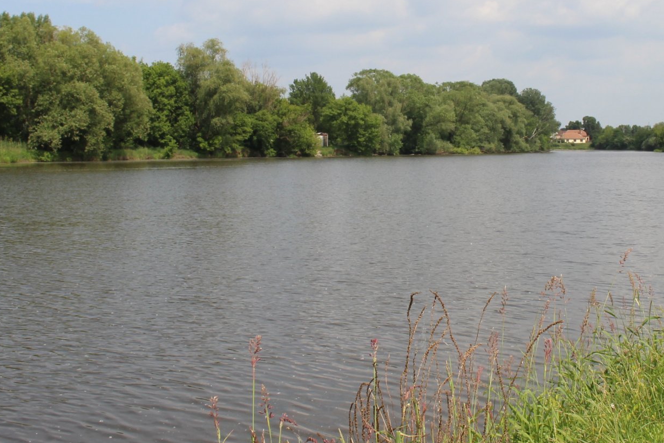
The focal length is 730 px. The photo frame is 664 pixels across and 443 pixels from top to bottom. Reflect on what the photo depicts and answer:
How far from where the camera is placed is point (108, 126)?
69.9 metres

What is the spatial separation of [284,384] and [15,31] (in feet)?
236

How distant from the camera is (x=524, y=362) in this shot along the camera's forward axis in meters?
6.31

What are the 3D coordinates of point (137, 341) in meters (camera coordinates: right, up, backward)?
(-3.02, -1.86, -12.19)

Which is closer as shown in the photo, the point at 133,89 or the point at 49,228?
the point at 49,228

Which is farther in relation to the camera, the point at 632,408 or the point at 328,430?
the point at 328,430

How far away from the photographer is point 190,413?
9.03m

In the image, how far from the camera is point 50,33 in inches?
3133

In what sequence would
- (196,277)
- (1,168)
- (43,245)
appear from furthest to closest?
(1,168)
(43,245)
(196,277)

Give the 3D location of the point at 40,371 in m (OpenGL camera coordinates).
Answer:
(-3.97, -2.03, -10.84)

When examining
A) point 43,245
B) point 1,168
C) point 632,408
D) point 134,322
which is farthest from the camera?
point 1,168

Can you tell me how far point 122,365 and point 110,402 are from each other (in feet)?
4.94

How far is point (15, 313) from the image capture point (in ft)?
46.5

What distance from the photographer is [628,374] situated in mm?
6618

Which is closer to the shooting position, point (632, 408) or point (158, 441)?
point (632, 408)

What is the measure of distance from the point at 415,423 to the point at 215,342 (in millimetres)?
6814

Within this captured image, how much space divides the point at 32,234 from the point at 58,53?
51.0 m

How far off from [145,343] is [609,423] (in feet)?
27.4

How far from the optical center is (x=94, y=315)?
13881 millimetres

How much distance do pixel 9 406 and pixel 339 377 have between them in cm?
399

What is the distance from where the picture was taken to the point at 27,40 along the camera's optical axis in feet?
236

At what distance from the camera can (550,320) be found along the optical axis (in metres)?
11.6

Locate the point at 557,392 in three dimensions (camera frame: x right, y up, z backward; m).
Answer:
(2.04, -1.53, -6.58)
